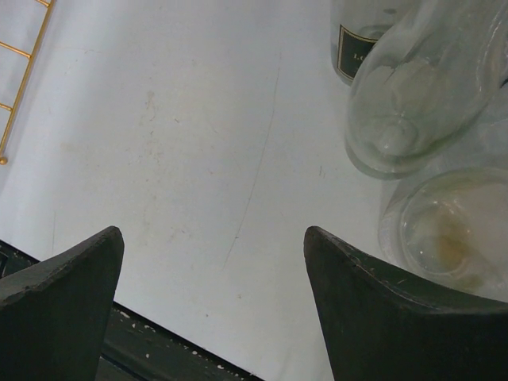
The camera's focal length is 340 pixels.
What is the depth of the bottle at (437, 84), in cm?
19.2
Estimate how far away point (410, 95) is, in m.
0.20
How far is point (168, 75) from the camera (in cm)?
44.8
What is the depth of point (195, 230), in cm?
40.8
